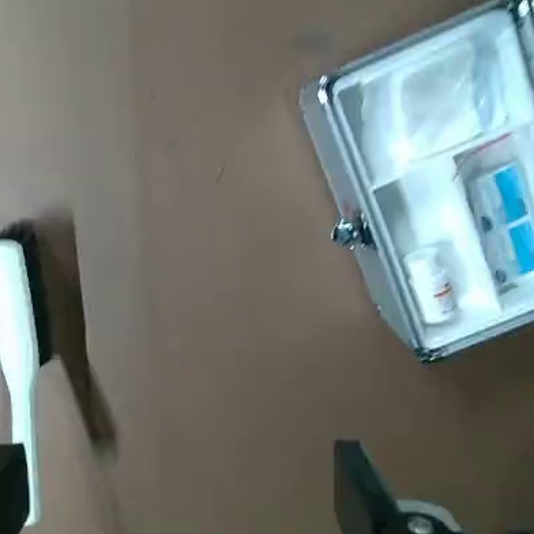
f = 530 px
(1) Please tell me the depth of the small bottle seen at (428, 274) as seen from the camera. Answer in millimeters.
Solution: About 433 mm from the camera.
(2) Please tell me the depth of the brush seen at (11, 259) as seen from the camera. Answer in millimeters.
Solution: About 485 mm from the camera.
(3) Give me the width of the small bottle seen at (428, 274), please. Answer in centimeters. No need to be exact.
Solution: I'd estimate 3 cm.
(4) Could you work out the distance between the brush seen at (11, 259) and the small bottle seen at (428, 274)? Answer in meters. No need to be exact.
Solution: Straight line: 0.37 m.
